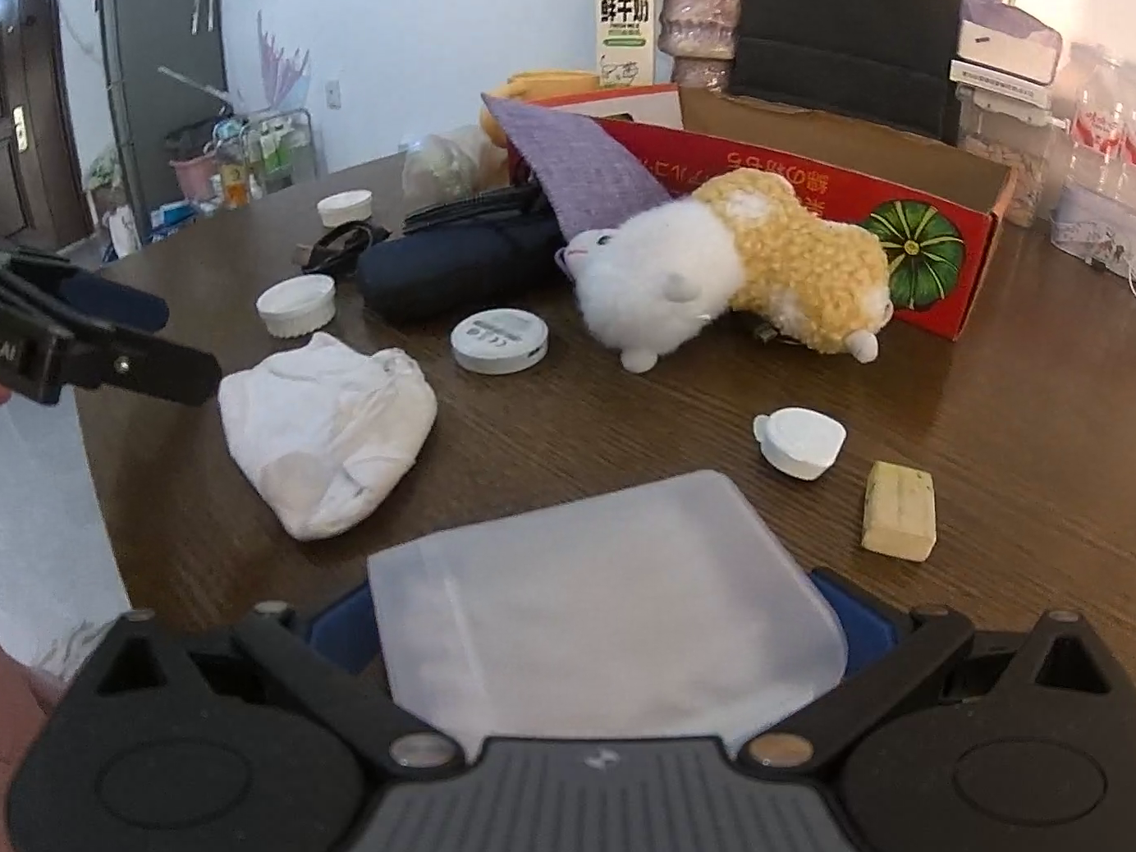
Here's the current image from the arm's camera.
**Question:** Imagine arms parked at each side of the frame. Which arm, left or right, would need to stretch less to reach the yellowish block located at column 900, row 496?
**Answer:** Right.

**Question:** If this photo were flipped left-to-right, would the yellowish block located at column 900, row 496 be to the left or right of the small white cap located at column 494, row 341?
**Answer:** Left.

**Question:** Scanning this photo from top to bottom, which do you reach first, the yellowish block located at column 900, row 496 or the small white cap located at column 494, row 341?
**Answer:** The small white cap.

